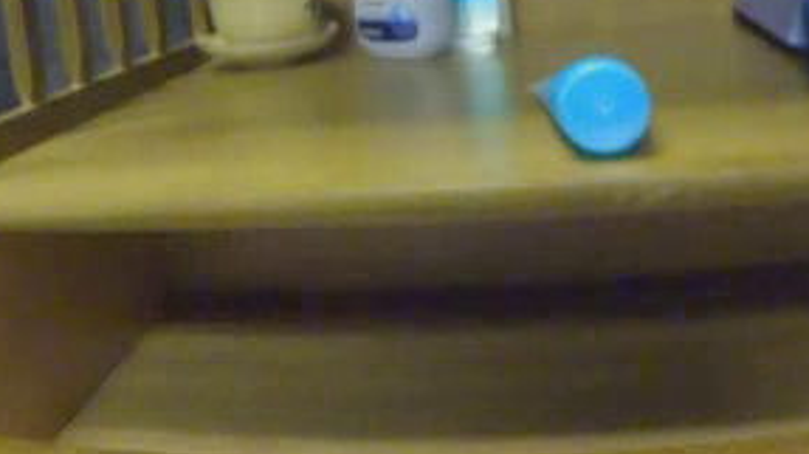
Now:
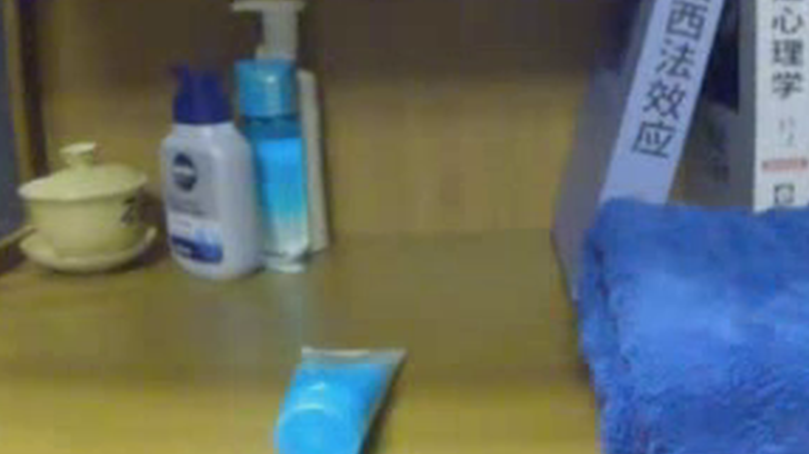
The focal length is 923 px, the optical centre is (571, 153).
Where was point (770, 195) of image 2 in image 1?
out of view
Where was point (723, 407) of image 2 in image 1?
out of view
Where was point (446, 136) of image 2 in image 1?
out of view
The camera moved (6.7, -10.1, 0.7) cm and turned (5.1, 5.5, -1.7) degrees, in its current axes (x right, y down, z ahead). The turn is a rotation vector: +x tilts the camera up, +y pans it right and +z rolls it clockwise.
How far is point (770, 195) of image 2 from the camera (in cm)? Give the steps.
Match in image 1: out of view, so can't triangulate
Depth by eye: about 45.5 cm
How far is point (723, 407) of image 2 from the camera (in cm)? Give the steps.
Match in image 1: out of view, so can't triangulate
Depth by eye: about 27.0 cm
